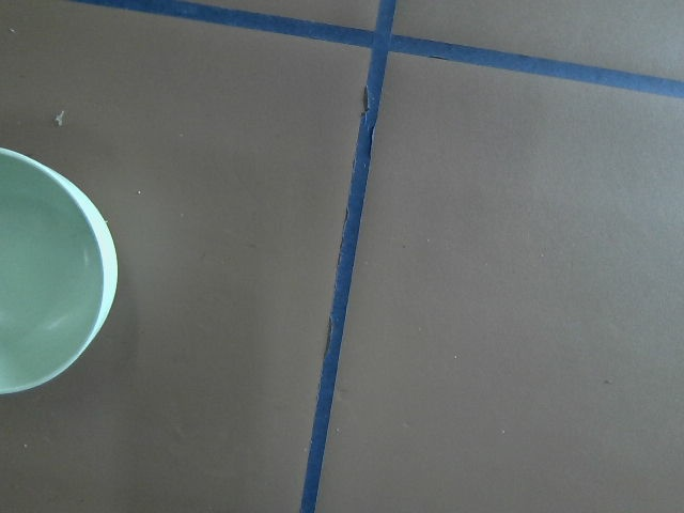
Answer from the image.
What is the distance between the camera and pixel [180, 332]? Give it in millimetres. Pixel [180, 332] sits about 322 mm away.
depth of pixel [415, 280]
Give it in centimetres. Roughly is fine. 32 cm, roughly.
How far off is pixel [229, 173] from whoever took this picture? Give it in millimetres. The camera is 311 mm from pixel [229, 173].
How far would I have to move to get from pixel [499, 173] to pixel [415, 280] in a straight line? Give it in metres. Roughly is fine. Estimated: 0.09 m.
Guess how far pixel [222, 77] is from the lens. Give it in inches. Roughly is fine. I'd say 12 in.
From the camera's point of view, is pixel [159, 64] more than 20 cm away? yes
